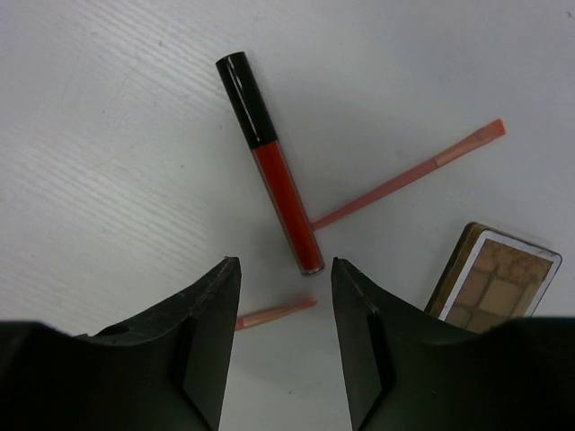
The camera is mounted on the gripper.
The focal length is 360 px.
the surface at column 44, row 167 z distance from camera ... 15 centimeters
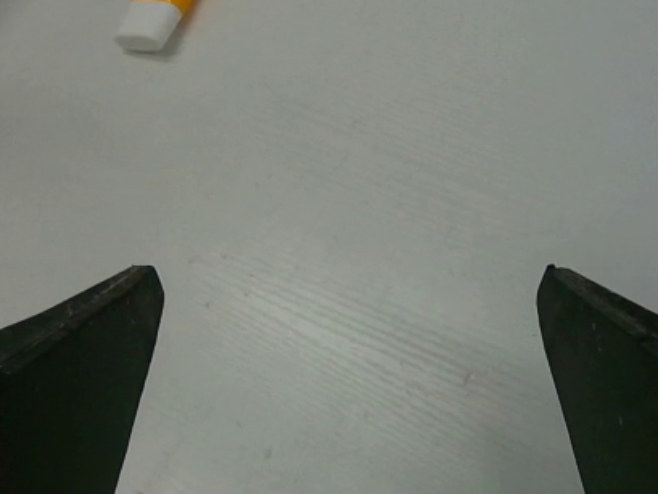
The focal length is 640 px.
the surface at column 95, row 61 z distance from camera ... 38 centimeters
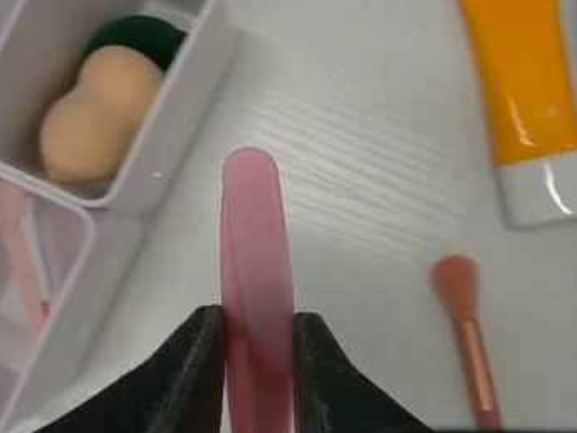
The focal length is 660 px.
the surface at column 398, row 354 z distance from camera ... 29 centimeters
